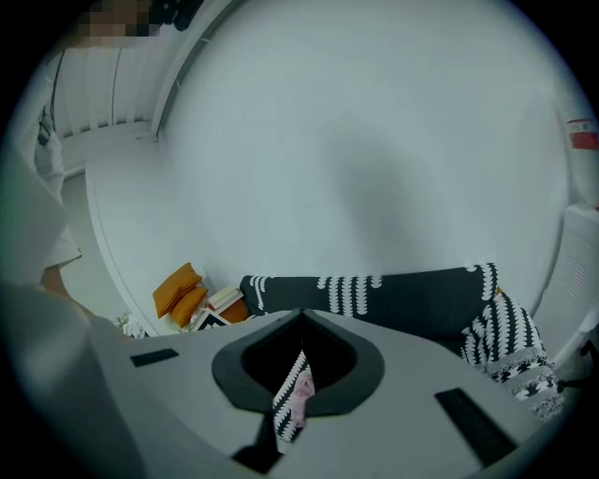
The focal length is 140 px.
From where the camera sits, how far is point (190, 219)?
125.7 centimetres

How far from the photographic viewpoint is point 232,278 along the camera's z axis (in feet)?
3.919

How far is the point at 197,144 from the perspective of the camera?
0.863m

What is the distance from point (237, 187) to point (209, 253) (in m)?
0.875

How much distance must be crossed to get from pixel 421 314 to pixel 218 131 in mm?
1456

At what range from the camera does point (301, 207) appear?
0.630 meters

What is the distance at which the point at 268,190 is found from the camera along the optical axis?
689 millimetres

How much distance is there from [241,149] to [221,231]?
0.647 meters

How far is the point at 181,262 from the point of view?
4.305ft

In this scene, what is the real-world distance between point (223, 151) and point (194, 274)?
1023 mm

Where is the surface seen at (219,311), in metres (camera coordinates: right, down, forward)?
(-0.598, 0.517, 0.885)

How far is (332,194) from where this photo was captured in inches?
21.39

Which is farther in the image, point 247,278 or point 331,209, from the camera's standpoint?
point 247,278

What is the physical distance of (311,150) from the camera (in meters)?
0.516

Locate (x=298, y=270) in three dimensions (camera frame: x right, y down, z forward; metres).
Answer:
(-0.019, 0.172, 0.778)

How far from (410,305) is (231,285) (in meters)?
1.379

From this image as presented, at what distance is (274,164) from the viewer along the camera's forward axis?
61.8 cm

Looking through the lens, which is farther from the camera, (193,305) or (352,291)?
(193,305)

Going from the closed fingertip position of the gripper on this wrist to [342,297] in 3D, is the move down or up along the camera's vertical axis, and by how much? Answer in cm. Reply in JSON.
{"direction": "down", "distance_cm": 21.0}

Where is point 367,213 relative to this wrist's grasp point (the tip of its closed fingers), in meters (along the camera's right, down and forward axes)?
(0.256, -0.153, 0.397)

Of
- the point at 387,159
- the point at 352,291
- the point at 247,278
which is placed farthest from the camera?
the point at 247,278

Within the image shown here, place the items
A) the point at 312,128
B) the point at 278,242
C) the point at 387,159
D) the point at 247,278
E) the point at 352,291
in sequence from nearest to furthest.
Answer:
the point at 387,159 → the point at 312,128 → the point at 352,291 → the point at 278,242 → the point at 247,278

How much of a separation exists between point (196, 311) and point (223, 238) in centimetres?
65.6

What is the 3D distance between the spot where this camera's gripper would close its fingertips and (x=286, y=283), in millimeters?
751

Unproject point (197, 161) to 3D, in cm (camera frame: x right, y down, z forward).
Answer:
(-84.9, -64.7, 92.0)

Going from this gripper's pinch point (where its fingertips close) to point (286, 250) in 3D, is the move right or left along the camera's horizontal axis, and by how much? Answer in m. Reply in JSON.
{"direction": "left", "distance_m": 0.073}
